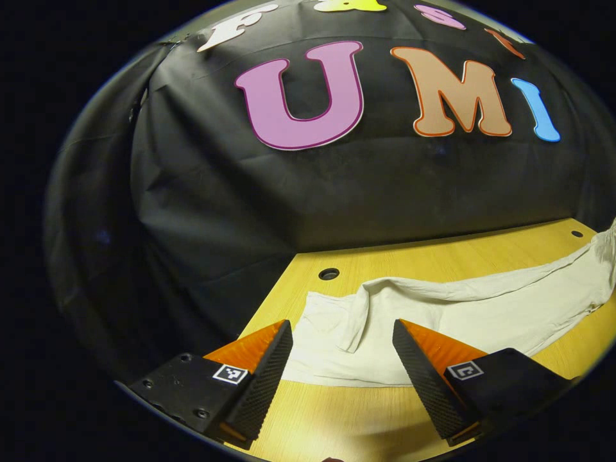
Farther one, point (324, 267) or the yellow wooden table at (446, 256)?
point (324, 267)
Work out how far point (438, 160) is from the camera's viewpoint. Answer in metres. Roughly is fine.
about 0.37m
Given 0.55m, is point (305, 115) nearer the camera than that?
yep
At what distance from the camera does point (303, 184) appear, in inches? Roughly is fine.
about 19in
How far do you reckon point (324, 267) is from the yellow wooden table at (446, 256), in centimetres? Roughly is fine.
about 34cm
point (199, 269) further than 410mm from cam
yep
